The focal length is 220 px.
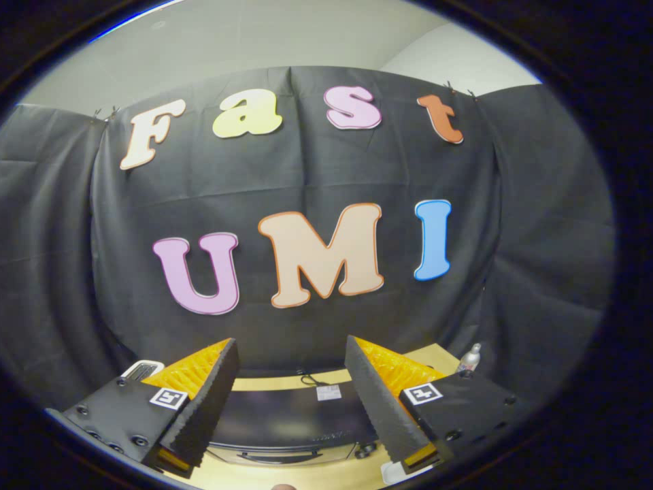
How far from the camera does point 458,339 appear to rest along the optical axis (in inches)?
32.12

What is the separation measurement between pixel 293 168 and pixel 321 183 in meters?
0.097

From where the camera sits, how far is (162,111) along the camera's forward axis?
52.8 cm

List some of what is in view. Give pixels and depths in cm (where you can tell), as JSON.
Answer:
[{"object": "black cloth wall", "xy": [60, 271]}, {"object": "worktop", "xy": [277, 382], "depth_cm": 62.8}]

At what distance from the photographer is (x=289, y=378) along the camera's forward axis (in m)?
0.659

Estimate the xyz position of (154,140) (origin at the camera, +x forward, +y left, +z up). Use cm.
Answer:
(53.9, 59.8, 45.4)

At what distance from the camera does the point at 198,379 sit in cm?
7.3

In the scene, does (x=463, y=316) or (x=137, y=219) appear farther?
(x=463, y=316)

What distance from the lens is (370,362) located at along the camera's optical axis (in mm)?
103

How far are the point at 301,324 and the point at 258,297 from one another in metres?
0.170

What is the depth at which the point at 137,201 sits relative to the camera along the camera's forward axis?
548mm

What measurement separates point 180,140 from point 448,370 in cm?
129.9

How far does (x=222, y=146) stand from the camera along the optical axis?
0.582 m

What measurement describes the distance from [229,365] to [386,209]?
646 millimetres

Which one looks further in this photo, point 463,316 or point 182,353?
point 463,316

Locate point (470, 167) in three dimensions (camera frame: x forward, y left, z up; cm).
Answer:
(71.9, -60.1, 36.1)

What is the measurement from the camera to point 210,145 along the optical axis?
576 mm

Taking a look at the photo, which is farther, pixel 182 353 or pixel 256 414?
pixel 182 353
